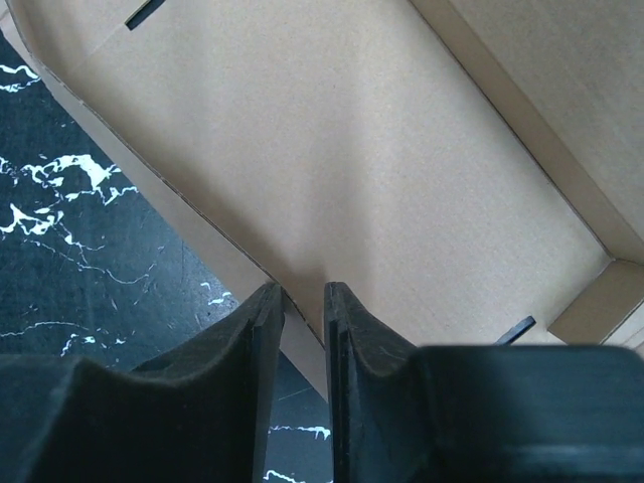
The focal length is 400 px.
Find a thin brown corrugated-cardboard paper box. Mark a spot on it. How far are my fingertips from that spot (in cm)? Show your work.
Where the fingertips would meet: pixel (301, 289), depth ≈ 14.9 cm
Thin brown corrugated-cardboard paper box: pixel (314, 141), depth ≈ 15.8 cm
Ahead = object depth − fingertip depth = 15.8 − 14.9 = 0.9 cm
Right of the fingertips ≈ 0.5 cm
Down from the fingertips ≈ -5.8 cm
Straight-line distance = √(ahead² + right² + down²) = √(0.9² + 0.5² + (-5.8)²) = 5.9 cm
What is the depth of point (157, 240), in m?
0.17
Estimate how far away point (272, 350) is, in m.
0.13
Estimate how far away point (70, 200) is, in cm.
16.5
